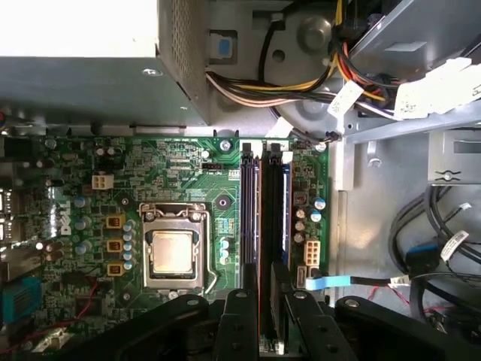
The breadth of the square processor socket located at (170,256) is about 3 cm.
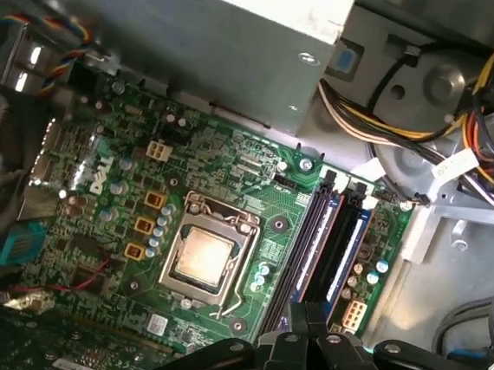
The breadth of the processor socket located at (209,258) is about 5 cm.
